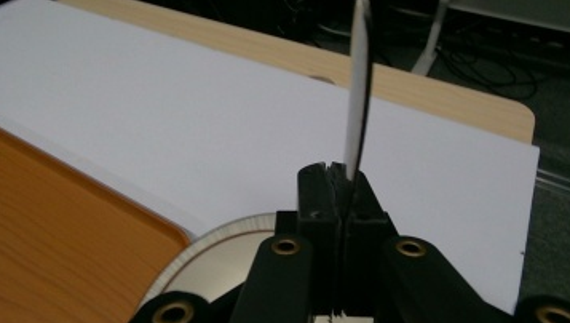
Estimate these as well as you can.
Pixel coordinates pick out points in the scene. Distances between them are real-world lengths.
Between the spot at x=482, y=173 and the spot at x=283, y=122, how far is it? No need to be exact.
0.20 m
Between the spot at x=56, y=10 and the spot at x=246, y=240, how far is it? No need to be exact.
0.60 m
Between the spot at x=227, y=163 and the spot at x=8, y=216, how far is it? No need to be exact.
0.19 m
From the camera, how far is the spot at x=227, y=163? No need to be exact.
0.33 m
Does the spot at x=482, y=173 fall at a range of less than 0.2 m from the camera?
Nope
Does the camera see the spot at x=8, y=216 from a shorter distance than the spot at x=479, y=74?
Yep
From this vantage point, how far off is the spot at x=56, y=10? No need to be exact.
0.58 m
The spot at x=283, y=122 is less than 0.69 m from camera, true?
Yep
